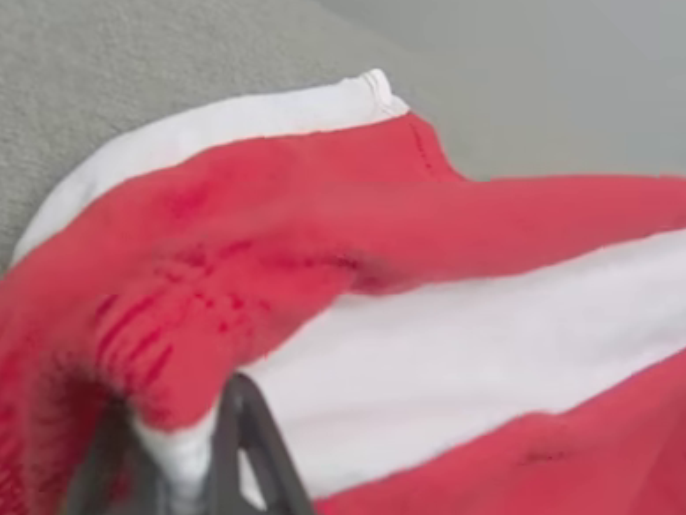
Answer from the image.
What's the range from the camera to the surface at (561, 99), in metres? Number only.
1.010
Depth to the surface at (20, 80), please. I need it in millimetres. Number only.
223
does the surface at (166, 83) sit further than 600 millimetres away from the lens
Nope.
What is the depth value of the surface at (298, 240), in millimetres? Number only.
122
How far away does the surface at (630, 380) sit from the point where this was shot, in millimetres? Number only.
207
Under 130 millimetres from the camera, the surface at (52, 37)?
Nope.
